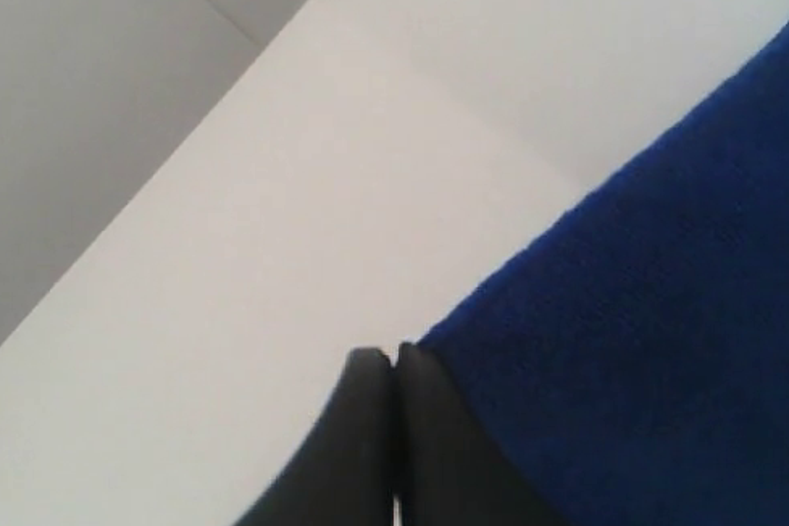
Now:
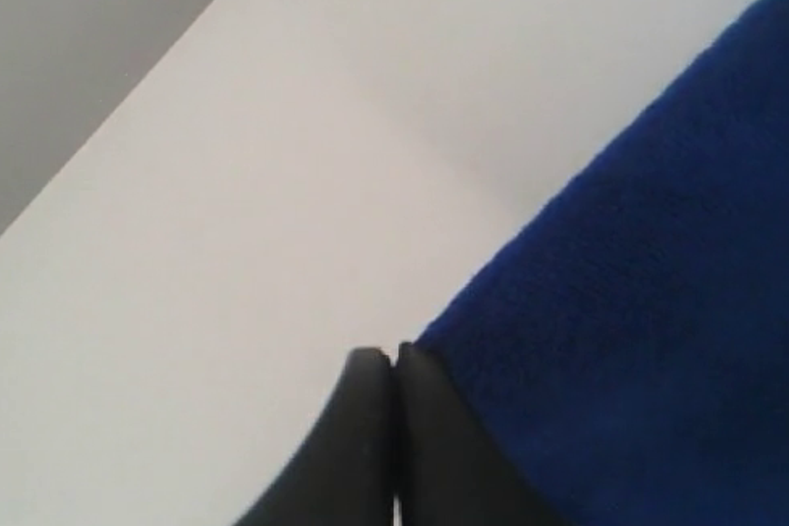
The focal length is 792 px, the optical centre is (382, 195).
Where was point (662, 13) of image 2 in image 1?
[638, 73]
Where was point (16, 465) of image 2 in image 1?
[98, 448]
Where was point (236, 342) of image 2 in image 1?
[283, 345]
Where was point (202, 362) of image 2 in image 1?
[255, 361]
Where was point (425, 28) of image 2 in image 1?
[443, 81]
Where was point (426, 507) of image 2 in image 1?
on the gripper
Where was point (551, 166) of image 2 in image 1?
[545, 200]
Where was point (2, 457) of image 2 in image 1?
[85, 442]
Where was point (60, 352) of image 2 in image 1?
[133, 354]
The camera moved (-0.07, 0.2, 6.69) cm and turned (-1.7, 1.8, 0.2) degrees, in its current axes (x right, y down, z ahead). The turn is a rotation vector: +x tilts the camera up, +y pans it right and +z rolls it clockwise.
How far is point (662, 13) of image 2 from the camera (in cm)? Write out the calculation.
Same point in image 1: (638, 73)
Lens distortion: small
Without the rotation = (638, 73) rotated by (1.7, -1.8, -0.2) degrees = (612, 49)
Parallax in x = 612 - 662 = -50 px
Pixels from centre = 612 - 382 = 230 px
Depth = (focal length × move right - pixels from centre × move ahead) / parallax = (792 × (-0.07) - 230 × 6.69) / (-50) = (-55.44 - 1538.7) / (-50) = -1594.14 / (-50) = 31.9 cm
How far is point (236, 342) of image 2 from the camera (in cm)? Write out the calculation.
Same point in image 1: (283, 345)
Lens distortion: small
Without the rotation = (283, 345) rotated by (1.7, -1.8, -0.2) degrees = (259, 322)
Parallax in x = 259 - 236 = 23 px
Pixels from centre = 259 - 382 = -123 px
Depth = (focal length × move right - pixels from centre × move ahead) / parallax = (792 × (-0.07) - (-123) × 6.69) / 23 = (-55.44 - (-822.87)) / 23 = 767.43 / 23 = 33.4 cm
